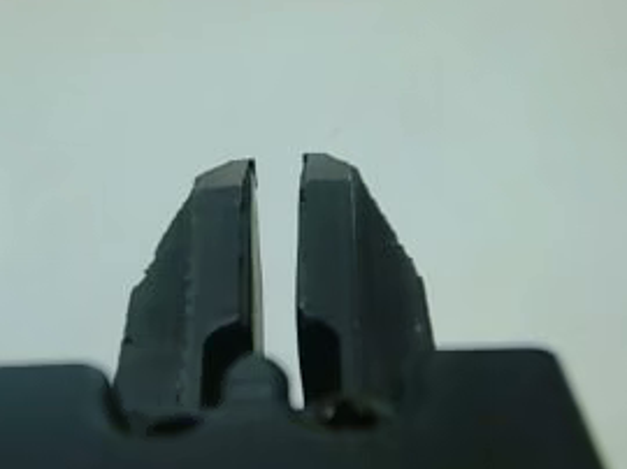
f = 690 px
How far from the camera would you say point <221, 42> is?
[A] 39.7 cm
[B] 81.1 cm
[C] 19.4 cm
A
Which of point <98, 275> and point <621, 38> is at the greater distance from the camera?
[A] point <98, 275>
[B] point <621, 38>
B
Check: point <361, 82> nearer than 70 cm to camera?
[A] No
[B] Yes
B
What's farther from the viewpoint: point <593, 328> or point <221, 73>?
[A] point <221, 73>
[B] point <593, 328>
A
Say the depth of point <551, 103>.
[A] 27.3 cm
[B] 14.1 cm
A
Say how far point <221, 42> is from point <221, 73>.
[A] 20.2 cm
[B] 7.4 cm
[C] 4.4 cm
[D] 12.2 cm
C
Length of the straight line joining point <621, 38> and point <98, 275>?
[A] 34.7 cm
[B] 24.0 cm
B
